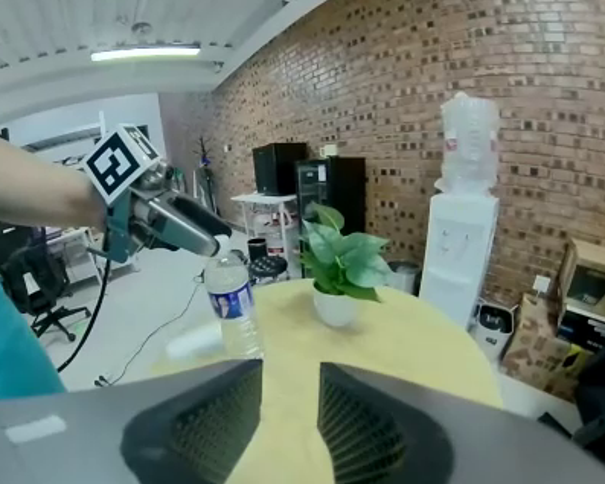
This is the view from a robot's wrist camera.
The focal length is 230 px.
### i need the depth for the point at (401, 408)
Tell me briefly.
The depth of the point at (401, 408) is 4.7 centimetres.

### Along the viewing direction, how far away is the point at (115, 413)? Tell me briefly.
The point at (115, 413) sits 3.7 centimetres from the camera.

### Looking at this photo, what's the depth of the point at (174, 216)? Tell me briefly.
Along the camera's viewing axis, the point at (174, 216) is 24.9 centimetres out.

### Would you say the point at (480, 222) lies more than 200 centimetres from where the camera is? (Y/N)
N

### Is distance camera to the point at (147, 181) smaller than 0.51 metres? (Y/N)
Y

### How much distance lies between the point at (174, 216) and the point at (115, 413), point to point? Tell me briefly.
Between the point at (174, 216) and the point at (115, 413), the distance is 24.7 centimetres.

